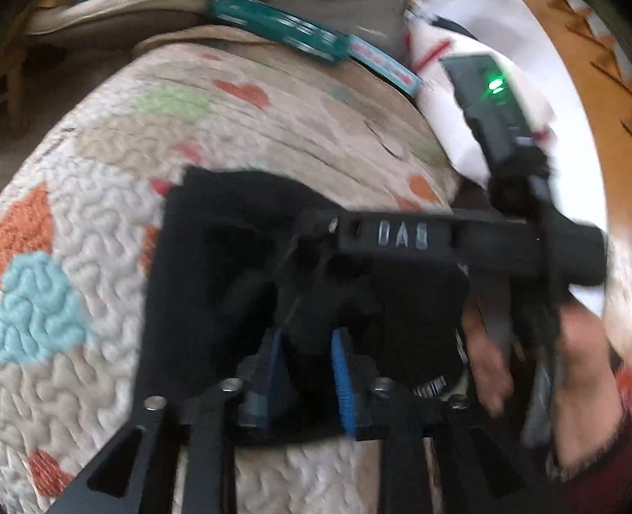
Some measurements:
(1) Pick the farther one: point [476, 206] or the black pants @ [192, 279].
Solution: point [476, 206]
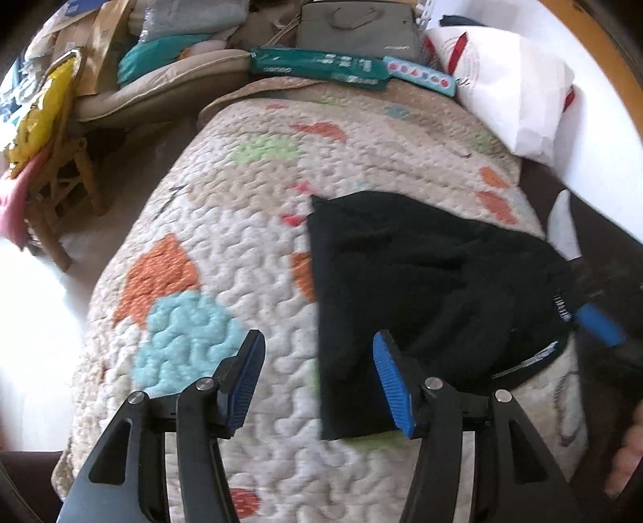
(2) Pick the farther one: point [219, 313] or point [209, 417].
Solution: point [219, 313]
